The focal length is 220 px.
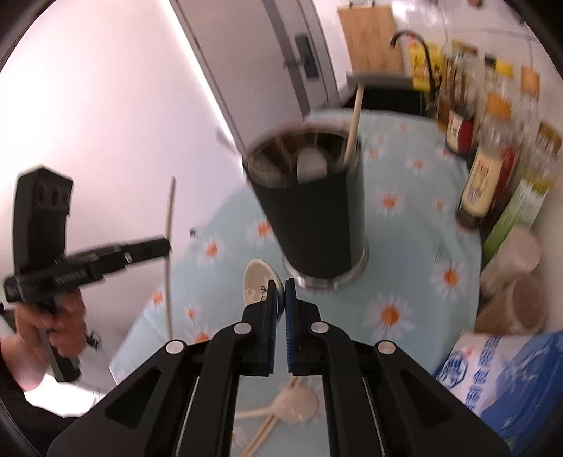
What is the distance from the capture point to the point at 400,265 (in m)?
0.24

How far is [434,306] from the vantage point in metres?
0.19

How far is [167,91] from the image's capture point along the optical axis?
1.07m

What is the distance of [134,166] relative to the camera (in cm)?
109.1

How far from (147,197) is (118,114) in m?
0.60

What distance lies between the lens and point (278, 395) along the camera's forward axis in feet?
0.61

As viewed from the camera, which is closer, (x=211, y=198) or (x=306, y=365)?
(x=306, y=365)

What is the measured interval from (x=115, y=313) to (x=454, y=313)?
1.77 m

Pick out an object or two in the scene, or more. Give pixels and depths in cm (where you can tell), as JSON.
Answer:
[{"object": "pale spoon", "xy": [311, 165]}, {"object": "white spoon", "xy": [259, 278], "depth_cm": 13.5}]

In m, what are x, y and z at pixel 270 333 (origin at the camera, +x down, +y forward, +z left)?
(0.041, 0.081, 0.004)

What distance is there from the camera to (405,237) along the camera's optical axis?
0.27 metres

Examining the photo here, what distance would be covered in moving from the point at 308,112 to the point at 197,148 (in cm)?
83.8

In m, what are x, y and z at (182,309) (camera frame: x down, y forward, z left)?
(0.118, 0.297, 0.150)

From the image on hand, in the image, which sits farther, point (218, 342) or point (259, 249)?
point (259, 249)

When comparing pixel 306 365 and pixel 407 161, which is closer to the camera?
pixel 306 365

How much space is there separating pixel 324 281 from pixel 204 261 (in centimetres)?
20.6

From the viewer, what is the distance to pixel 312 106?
1.11 metres

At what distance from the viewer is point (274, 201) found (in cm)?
16.8
